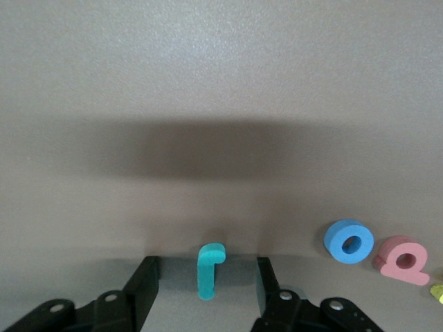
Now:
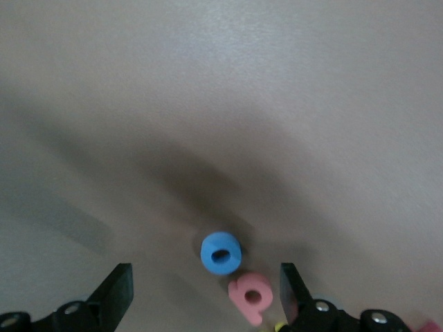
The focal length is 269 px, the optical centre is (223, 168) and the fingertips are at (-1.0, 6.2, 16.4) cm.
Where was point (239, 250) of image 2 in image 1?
[366, 228]
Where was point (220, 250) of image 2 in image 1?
[347, 239]
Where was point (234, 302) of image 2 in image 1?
[389, 275]
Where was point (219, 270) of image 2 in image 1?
[357, 257]
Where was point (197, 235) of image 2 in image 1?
[315, 239]
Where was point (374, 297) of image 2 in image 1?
out of view
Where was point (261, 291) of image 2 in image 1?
[410, 251]
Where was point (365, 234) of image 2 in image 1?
out of view
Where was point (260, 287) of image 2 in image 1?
[407, 248]
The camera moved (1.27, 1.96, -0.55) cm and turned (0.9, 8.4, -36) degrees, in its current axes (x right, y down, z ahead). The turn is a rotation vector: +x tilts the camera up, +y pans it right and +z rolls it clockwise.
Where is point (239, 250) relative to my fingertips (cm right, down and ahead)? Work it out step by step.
Same point in image 1: (366, 228)
Lens distortion: small
Without the rotation = (366, 228) rotated by (-0.9, -8.4, 36) degrees = (262, 287)
Disparity in y = 287 − 250 = 37 px
Pixels from centre = 287 − 168 = 119 px
Depth = (focal length × move down − pixels from centre × move ahead) ÷ disparity = (269 × 1.96 − 119 × (-0.55)) ÷ 37 = (527.24 − (-65.45)) ÷ 37 = 592.69 ÷ 37 = 16.0 cm
Right of the camera = (x − centre x) × depth ÷ focal length = (239 − 223) × 16.0 ÷ 269 = 1.0 cm
Down from the camera = (y − centre y) × depth ÷ focal length = (250 − 168) × 16.0 ÷ 269 = 4.9 cm
From the fingertips = (right, down, depth) − fingertips = (1.0, 4.9, 16.0) − (-1.0, 6.2, 16.4) = (2.0, -1.3, -0.4) cm
Is that point where the fingertips would close? maybe
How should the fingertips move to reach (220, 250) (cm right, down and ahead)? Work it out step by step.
Same point in image 1: (347, 239)
Lens distortion: small
Without the rotation = (347, 239) rotated by (-0.9, -8.4, 36) degrees = (242, 286)
Disparity in y = 286 − 250 = 36 px
Pixels from centre = 286 − 168 = 118 px
Depth = (focal length × move down − pixels from centre × move ahead) ÷ disparity = (269 × 1.96 − 118 × (-0.55)) ÷ 36 = (527.24 − (-64.9)) ÷ 36 = 592.14 ÷ 36 = 16.4 cm
Right of the camera = (x − centre x) × depth ÷ focal length = (220 − 223) × 16.4 ÷ 269 = -0.2 cm
Down from the camera = (y − centre y) × depth ÷ focal length = (250 − 168) × 16.4 ÷ 269 = 5.0 cm
From the fingertips = (right, down, depth) − fingertips = (-0.2, 5.0, 16.4) − (-1.0, 6.2, 16.4) = (0.8, -1.2, 0.0) cm
Is that point where the fingertips would close? maybe
